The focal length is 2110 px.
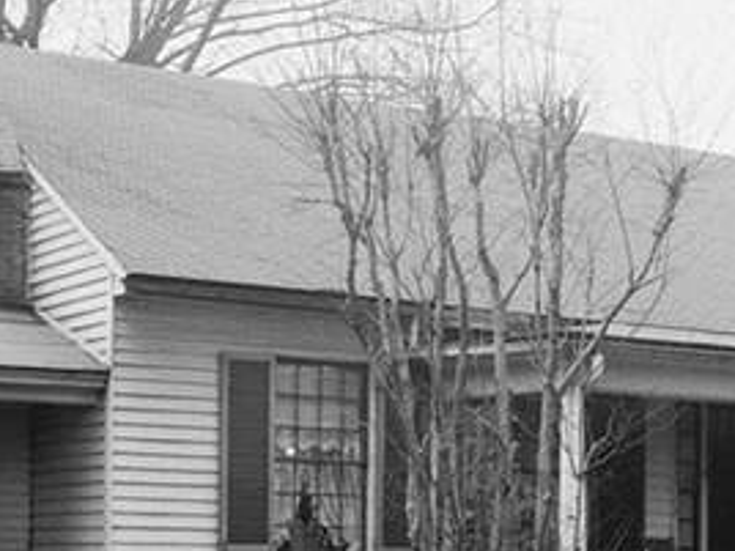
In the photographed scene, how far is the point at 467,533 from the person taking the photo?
11951 millimetres

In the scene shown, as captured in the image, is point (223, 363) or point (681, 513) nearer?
point (223, 363)

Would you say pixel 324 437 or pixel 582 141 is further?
pixel 582 141

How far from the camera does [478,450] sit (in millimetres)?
12272

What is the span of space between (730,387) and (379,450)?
3.13 meters

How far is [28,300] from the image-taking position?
1887 centimetres

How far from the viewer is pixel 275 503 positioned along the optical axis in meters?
18.1

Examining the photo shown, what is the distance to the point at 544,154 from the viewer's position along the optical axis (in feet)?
42.3

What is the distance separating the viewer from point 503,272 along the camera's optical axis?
19791 millimetres

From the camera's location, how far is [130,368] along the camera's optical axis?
687 inches

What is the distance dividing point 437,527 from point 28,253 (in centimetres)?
792

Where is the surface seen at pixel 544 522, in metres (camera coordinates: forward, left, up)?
(12.02, -1.01, -1.41)

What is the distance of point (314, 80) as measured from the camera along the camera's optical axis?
52.4ft

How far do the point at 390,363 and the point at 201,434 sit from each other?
3.84 metres

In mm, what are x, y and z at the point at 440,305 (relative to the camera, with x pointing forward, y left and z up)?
(12222, -421, -175)

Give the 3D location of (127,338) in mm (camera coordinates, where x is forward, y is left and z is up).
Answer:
(17480, 1988, -523)

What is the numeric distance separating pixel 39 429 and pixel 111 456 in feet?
4.98

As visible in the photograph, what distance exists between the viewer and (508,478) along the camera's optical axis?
1192cm

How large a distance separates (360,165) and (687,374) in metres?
3.39

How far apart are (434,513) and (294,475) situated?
6.28 meters

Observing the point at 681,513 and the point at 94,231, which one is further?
the point at 681,513
